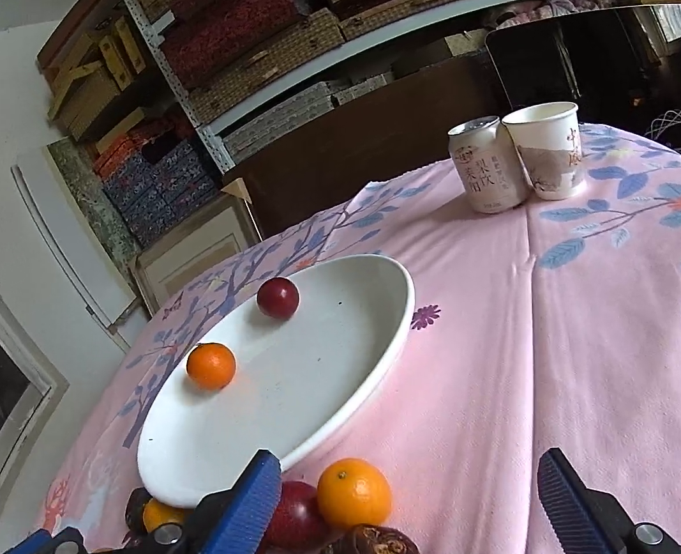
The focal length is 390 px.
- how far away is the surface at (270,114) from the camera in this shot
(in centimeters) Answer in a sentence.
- The estimated depth of the surface at (270,114) from the camera is 122.2 cm.
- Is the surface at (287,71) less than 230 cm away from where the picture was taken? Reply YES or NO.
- YES
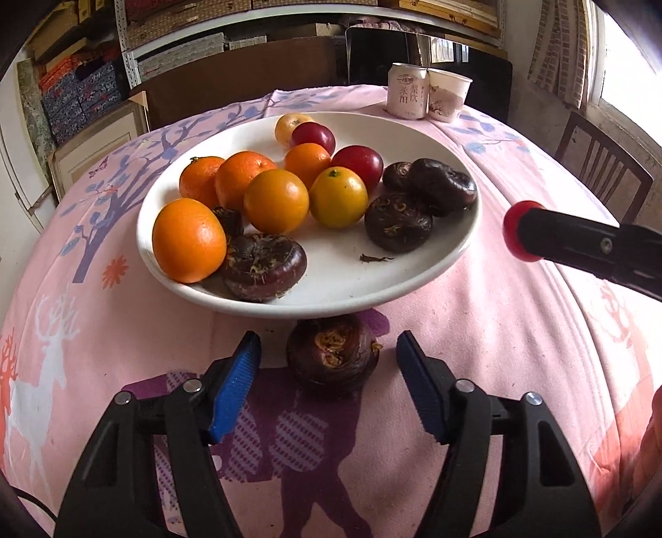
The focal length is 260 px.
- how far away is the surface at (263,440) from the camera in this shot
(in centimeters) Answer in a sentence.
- The estimated depth of the surface at (263,440) from the camera is 9.5 cm.
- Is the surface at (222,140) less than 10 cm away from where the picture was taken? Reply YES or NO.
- NO
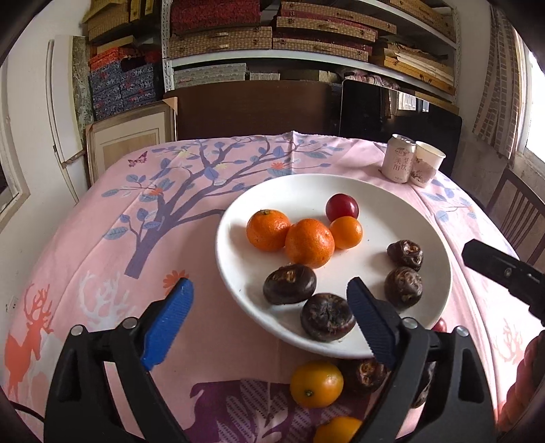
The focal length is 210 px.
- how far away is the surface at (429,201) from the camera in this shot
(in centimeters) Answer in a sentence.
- The estimated depth of the surface at (429,201) from the camera is 31.3 cm.
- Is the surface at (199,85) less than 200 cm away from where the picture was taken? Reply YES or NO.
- YES
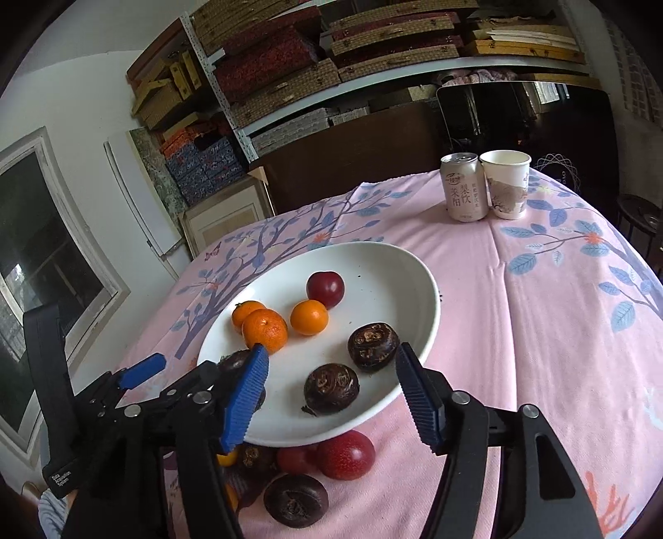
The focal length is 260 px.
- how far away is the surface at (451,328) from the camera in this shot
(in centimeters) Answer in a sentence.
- The estimated depth of the surface at (451,328) from the camera is 20.8 cm.
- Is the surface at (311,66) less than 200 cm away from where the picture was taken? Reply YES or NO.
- YES
